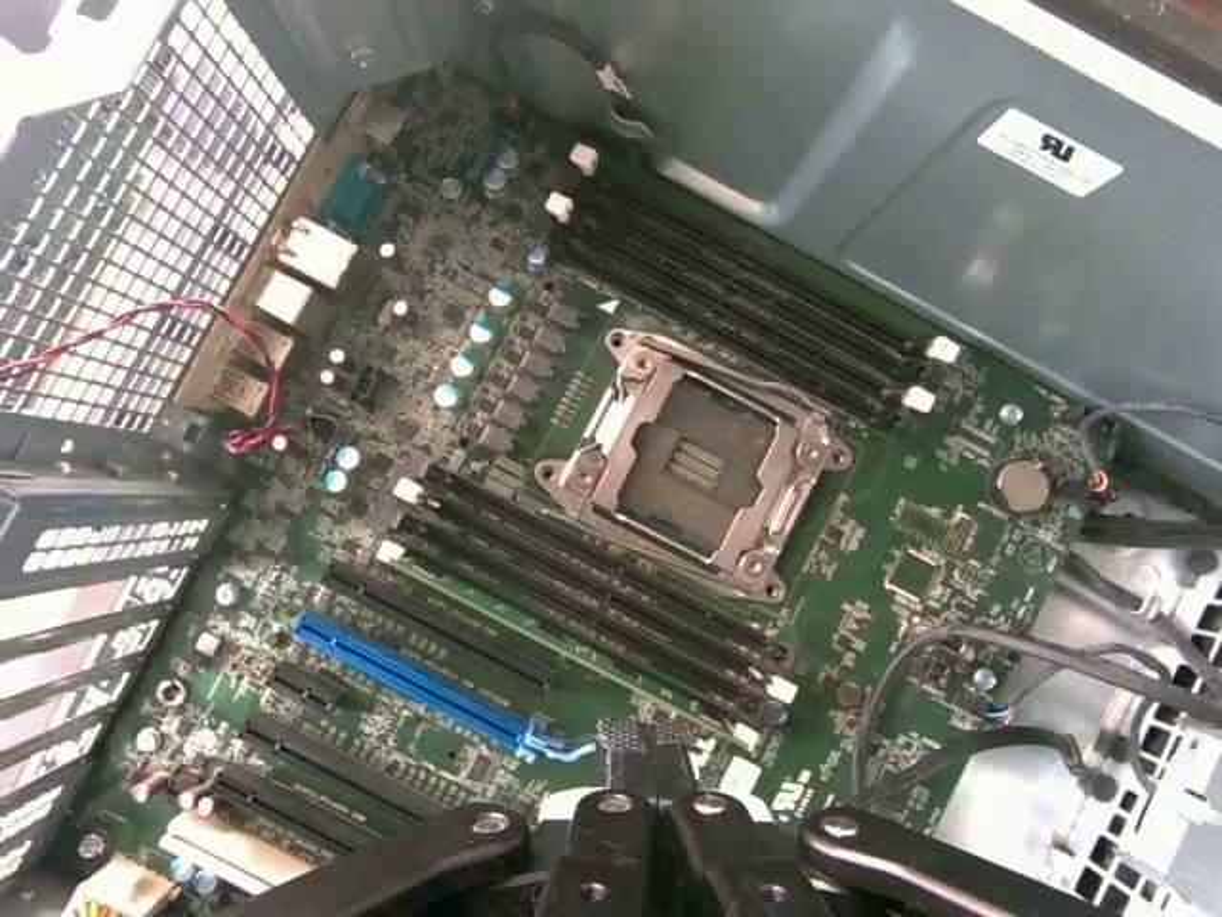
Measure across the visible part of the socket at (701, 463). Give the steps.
Real size ≈ 8.3 cm
Endpoints: (594, 413), (798, 509)
Size in pixels = √((798 - 594)² + (509 - 413)²) = 225 px
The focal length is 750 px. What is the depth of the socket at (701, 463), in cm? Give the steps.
Depth = focal length · real size / size in pixels = 750 · 8.3 / 225 = 27.7 cm
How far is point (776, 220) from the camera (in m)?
0.278
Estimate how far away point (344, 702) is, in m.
0.272
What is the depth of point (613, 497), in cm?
27.1
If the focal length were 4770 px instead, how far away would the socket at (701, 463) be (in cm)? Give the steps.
Depth = focal length · real size / size in pixels = 4770 · 8.3 / 225 = 176.0 cm
